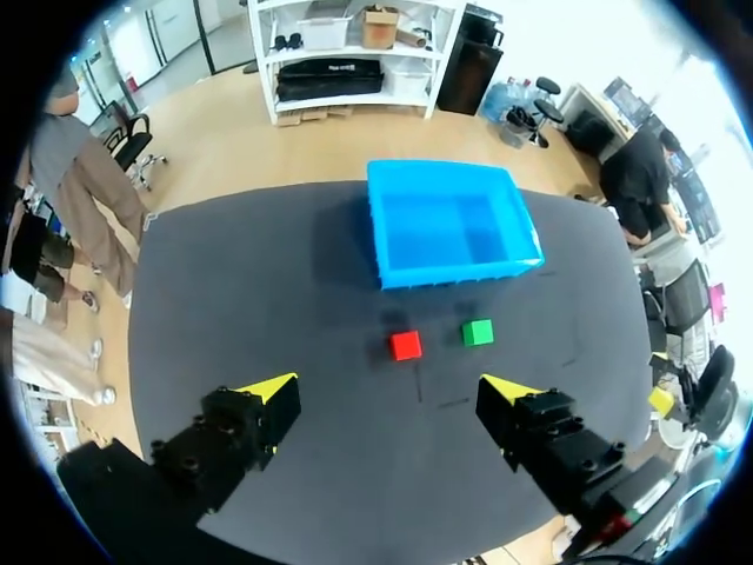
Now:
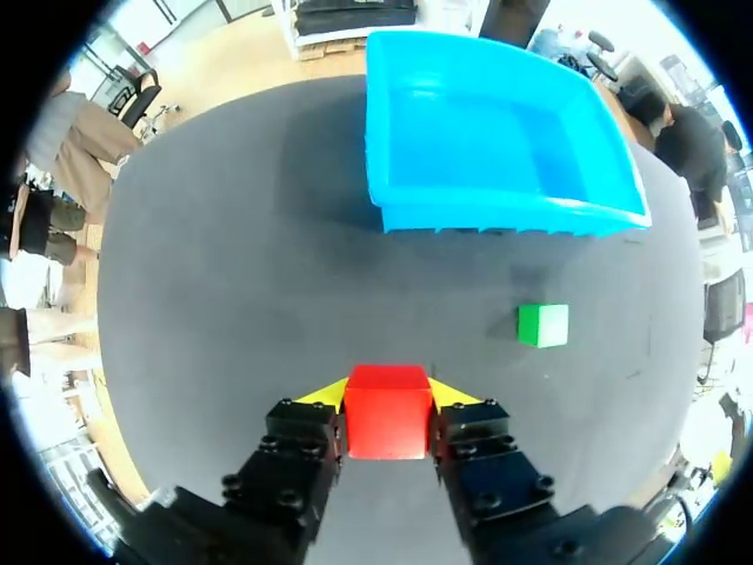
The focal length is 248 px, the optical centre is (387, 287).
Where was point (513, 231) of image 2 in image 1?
[454, 283]
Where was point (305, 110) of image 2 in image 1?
[322, 207]
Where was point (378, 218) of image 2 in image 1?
[376, 282]
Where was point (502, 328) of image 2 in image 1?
[453, 338]
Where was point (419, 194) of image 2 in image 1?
[402, 272]
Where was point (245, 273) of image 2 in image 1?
[294, 315]
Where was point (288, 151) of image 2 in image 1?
[316, 237]
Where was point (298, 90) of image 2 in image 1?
[314, 189]
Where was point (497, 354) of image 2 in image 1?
[451, 354]
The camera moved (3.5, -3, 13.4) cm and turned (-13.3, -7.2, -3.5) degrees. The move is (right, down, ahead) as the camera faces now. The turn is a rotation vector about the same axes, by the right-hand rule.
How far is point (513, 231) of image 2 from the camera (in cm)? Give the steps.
In image 1: (454, 283)
Lens distortion: too large to triangulate
Depth ≈ 17.7 cm
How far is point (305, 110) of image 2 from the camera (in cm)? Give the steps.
In image 1: (322, 207)
Lens distortion: too large to triangulate
Depth ≈ 18.5 cm
